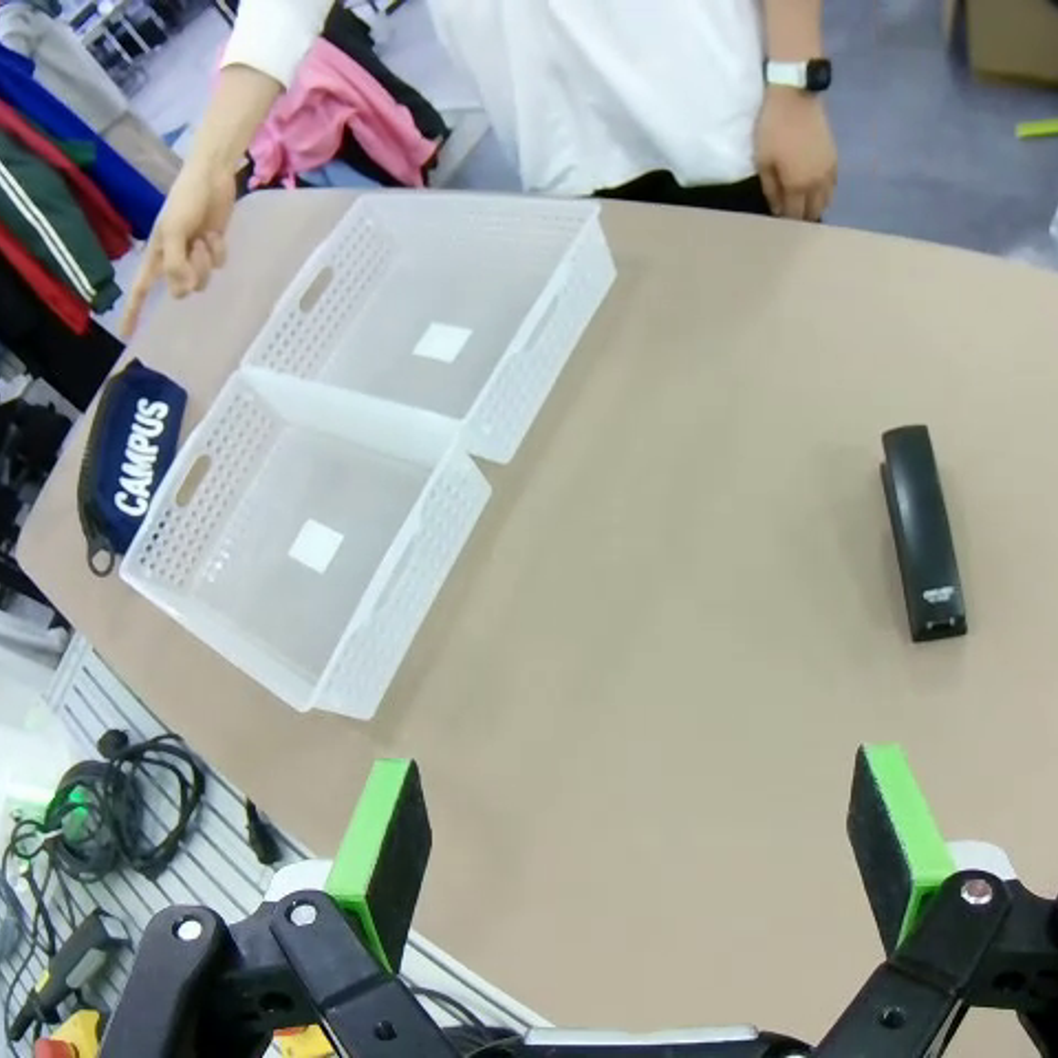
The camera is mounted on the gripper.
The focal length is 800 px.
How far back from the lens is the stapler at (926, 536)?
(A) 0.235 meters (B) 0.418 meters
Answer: B
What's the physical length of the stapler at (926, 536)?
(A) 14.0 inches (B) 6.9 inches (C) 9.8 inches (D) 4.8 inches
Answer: D
